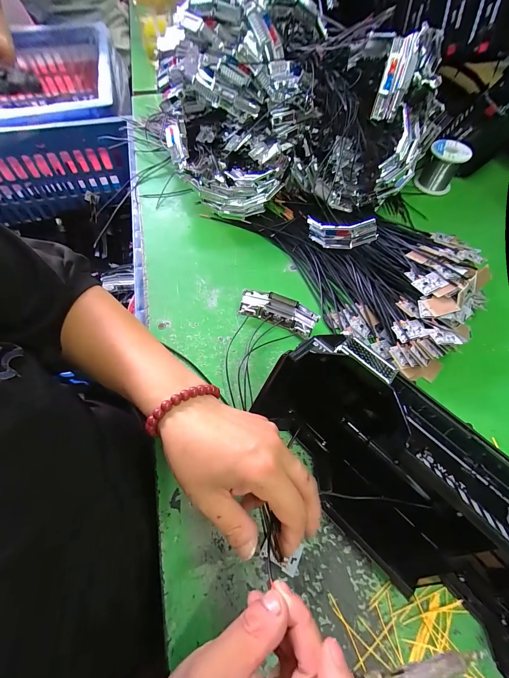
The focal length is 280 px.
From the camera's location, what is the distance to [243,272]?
1.364 ft

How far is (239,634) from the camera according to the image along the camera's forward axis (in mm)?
153

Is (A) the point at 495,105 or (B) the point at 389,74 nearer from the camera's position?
(B) the point at 389,74

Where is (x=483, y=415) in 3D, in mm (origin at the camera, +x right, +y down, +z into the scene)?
(257, 86, 320)

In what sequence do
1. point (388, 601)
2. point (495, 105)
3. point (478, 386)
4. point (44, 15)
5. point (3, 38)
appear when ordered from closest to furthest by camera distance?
point (388, 601) → point (478, 386) → point (495, 105) → point (3, 38) → point (44, 15)

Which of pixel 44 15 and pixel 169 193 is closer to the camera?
pixel 169 193

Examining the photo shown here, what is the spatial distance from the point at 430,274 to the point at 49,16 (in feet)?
5.660

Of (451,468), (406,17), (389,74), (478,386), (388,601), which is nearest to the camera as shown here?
(451,468)

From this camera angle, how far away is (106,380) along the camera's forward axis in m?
0.251

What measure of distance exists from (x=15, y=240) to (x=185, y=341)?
0.185 metres

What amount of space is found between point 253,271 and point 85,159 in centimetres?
68.3

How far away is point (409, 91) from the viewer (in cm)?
38.5

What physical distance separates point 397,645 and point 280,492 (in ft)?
0.572

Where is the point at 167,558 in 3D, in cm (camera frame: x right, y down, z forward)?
(-7.6, 19.2, 24.9)

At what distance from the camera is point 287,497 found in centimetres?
18.7

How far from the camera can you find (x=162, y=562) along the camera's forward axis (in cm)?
24.8

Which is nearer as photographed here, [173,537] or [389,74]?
[173,537]

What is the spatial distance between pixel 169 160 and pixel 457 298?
51.1 centimetres

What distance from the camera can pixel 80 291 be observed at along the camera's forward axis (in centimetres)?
27.1

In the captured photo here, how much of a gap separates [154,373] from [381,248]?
34.2cm

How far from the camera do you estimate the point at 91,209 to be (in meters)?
0.818

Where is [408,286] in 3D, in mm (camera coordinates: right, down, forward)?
(196, -67, 364)

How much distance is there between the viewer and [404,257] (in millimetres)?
381
